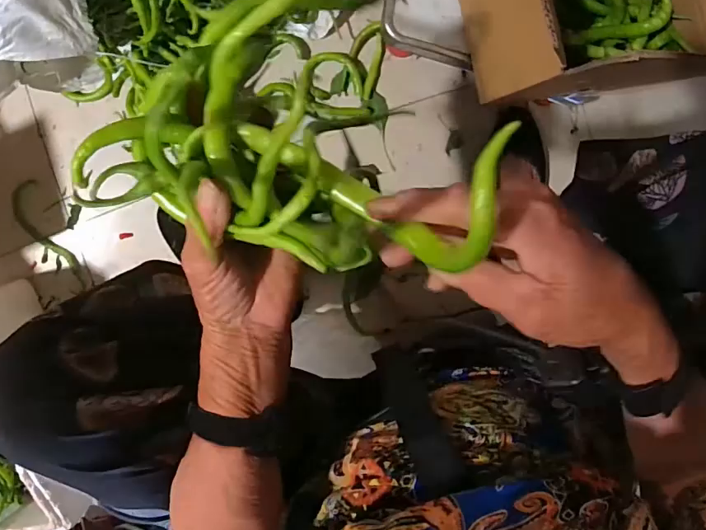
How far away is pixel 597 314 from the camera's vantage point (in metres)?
0.226

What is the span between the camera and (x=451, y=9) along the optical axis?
22.78 inches

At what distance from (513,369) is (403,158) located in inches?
14.54

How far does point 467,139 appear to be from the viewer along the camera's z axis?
0.703m

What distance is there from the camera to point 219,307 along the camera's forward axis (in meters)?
0.303

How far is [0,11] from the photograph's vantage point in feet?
1.373

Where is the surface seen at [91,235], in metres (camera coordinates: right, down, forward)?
(-0.403, -0.046, 0.709)

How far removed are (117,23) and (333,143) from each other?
36.4cm

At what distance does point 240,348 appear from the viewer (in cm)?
31.9

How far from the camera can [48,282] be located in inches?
27.77

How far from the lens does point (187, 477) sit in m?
0.324

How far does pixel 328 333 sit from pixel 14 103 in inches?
24.05

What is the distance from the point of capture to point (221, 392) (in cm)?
32.0

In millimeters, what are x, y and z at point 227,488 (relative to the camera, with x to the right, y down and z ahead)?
(-77, 152, 311)

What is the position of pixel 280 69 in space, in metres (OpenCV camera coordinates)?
(-0.091, -0.272, 0.664)
